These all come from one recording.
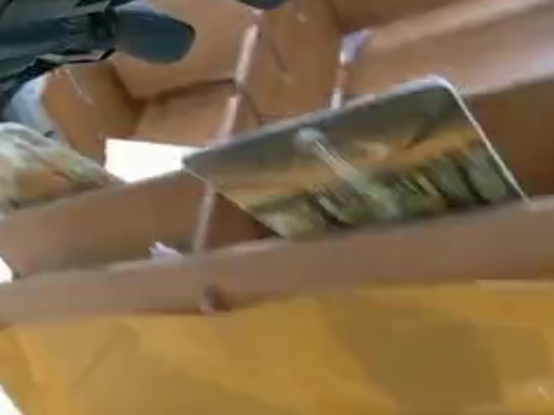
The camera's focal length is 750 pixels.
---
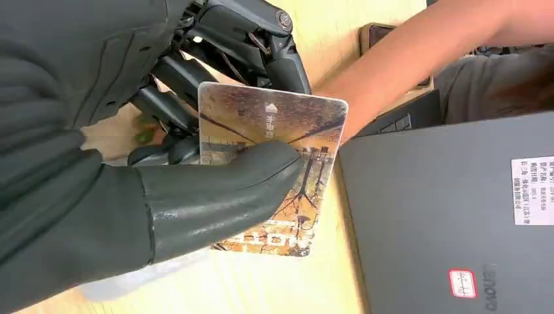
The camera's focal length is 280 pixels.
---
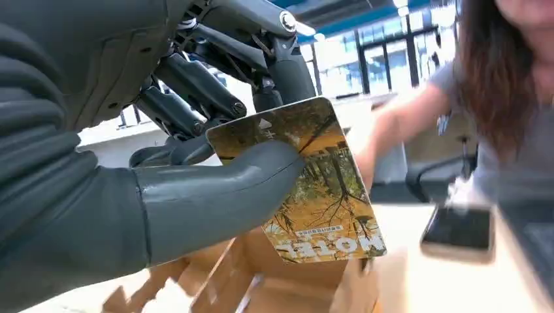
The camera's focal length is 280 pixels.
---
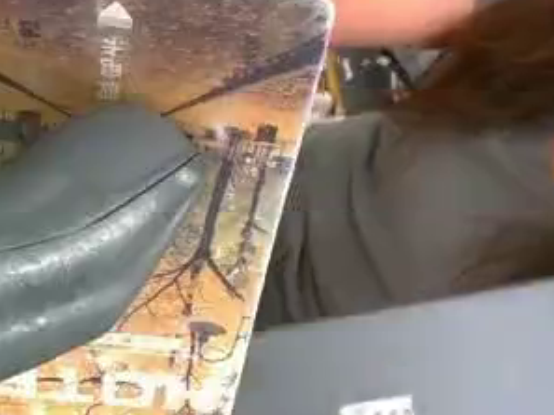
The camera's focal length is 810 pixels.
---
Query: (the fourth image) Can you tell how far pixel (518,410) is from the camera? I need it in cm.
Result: 33.6 cm
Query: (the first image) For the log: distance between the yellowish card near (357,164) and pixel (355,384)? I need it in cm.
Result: 6.6 cm
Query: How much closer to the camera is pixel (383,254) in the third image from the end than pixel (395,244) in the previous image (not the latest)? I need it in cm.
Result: 8.9 cm
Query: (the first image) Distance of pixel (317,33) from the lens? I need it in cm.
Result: 25.1 cm
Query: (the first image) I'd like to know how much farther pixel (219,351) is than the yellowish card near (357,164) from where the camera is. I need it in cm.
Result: 5.3 cm
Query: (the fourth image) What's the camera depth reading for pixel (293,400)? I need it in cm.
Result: 34.4 cm
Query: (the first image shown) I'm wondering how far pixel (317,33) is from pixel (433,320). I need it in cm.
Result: 12.3 cm
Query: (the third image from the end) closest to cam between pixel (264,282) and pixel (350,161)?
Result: Pixel (264,282)
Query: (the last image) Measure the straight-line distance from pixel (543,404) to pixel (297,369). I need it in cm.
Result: 9.5 cm
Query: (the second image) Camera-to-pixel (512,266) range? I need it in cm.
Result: 25.3 cm
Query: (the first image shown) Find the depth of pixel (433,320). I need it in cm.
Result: 16.1 cm
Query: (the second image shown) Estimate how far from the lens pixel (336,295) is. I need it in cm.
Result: 32.3 cm
